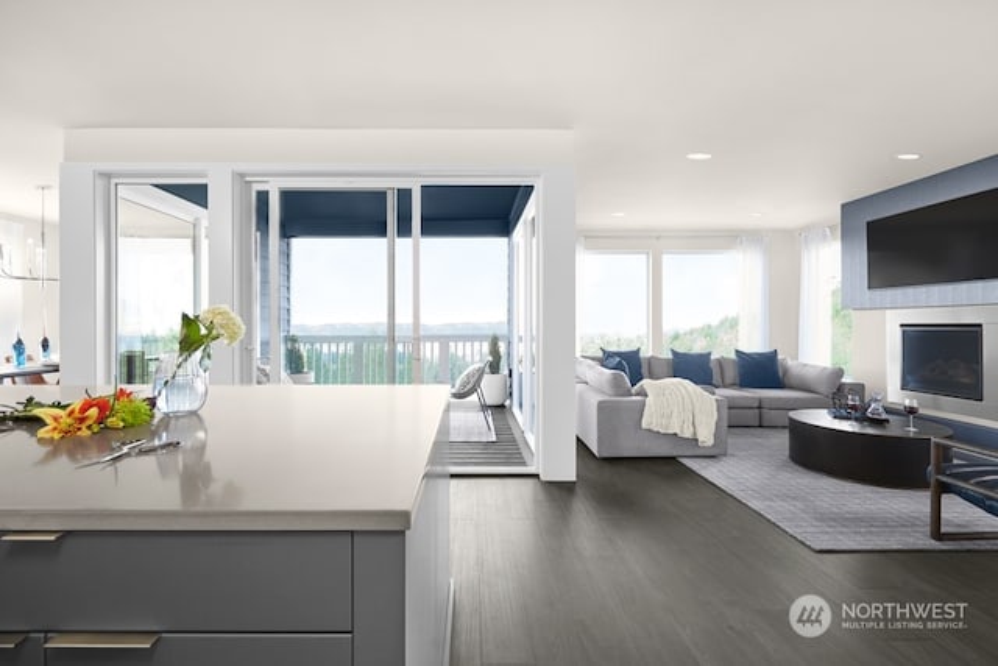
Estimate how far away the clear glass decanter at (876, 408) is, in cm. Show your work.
Edge pixels: (876, 394), (876, 422)
Real span ≈ 20.9 cm
Span in pixels = 422 − 394 = 28 px
Focal length ≈ 640 px
Distance = focal length × real span / span in pixels = 640 × 20.9 / 28 = 477.7 cm
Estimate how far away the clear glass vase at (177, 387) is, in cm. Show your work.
Edge pixels: (174, 354), (174, 415)
Real span ≈ 17.6 cm
Span in pixels = 415 − 354 = 61 px
Distance = focal length × real span / span in pixels = 640 × 17.6 / 61 = 184.7 cm
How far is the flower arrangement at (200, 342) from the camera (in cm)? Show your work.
Edge pixels: (154, 391), (245, 329)
Real span ≈ 32.3 cm
Span in pixels = √((245 − 154)² + (391 − 329)²) = 110 px
Distance = focal length × real span / span in pixels = 640 × 32.3 / 110 = 187.9 cm
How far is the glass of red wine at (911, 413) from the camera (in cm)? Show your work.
Edge pixels: (910, 398), (910, 431)
Real span ≈ 23.1 cm
Span in pixels = 431 − 398 = 33 px
Distance = focal length × real span / span in pixels = 640 × 23.1 / 33 = 448.0 cm
